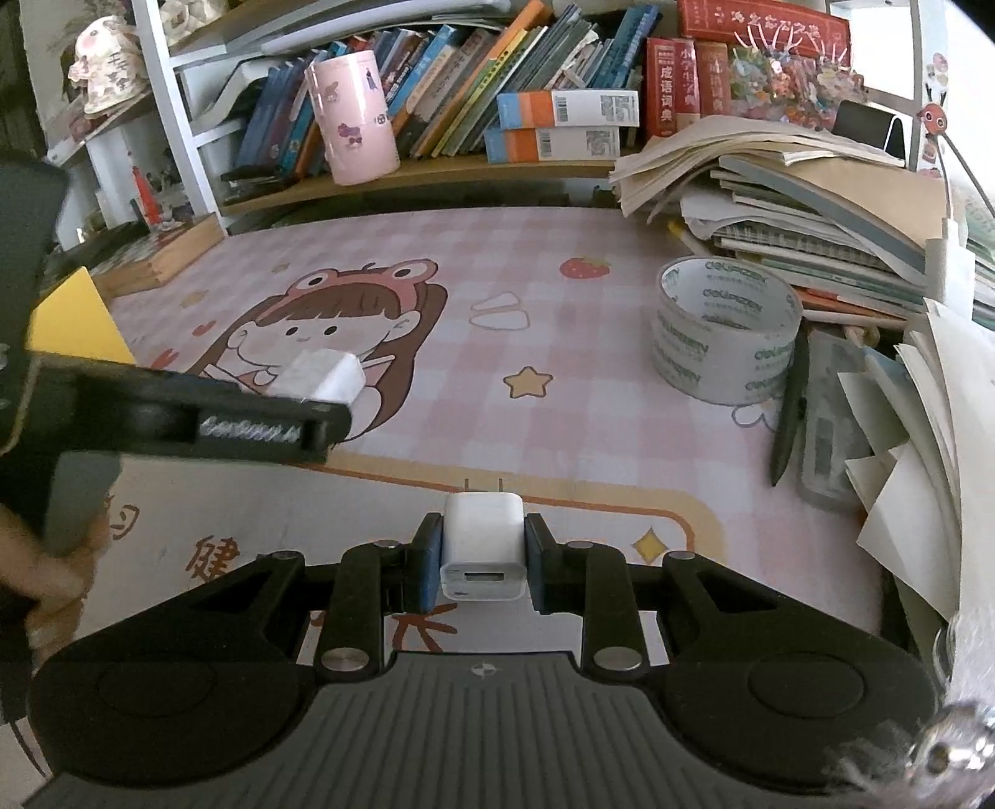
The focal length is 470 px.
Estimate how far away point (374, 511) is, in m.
0.20
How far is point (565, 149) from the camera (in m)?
0.44
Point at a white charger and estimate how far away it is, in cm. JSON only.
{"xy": [482, 523], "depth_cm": 13.0}
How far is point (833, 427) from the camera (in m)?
0.17
